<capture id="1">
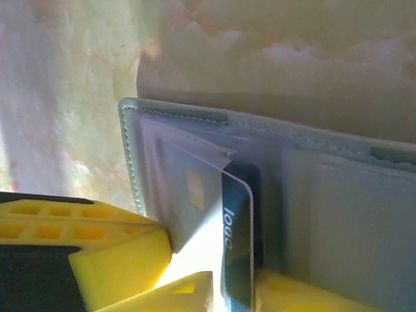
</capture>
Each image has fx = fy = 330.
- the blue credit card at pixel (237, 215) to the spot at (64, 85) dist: 14.0 centimetres
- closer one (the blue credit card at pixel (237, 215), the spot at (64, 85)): the blue credit card at pixel (237, 215)
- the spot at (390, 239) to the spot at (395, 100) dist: 3.1 centimetres
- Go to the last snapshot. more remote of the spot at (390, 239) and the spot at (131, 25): the spot at (131, 25)
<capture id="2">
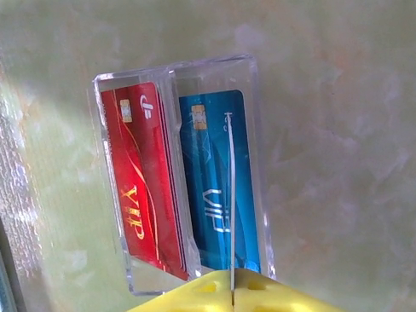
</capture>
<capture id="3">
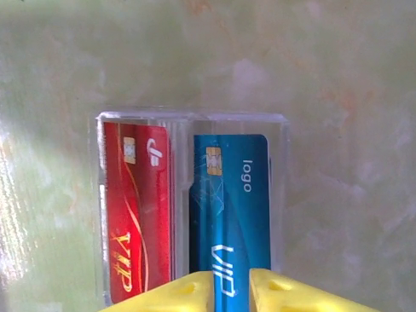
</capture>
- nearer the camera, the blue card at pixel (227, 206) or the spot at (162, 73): the blue card at pixel (227, 206)
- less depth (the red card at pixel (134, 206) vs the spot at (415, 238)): the red card at pixel (134, 206)
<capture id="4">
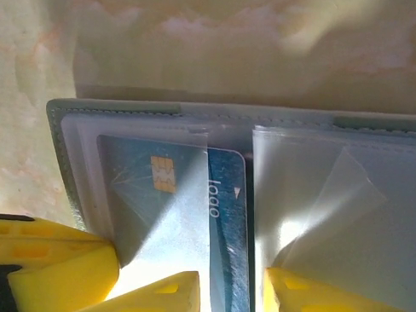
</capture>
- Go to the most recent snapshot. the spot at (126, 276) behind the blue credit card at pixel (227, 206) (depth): 3.7 centimetres
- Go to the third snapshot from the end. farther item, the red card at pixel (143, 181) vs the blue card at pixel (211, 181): the red card
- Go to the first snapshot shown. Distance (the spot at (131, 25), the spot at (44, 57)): 9.3 centimetres
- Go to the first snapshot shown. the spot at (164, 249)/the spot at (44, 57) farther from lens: the spot at (44, 57)
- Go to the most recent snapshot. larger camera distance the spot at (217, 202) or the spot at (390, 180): the spot at (217, 202)
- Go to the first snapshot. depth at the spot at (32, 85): 22.1 centimetres
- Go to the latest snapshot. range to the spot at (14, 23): 13.3 centimetres
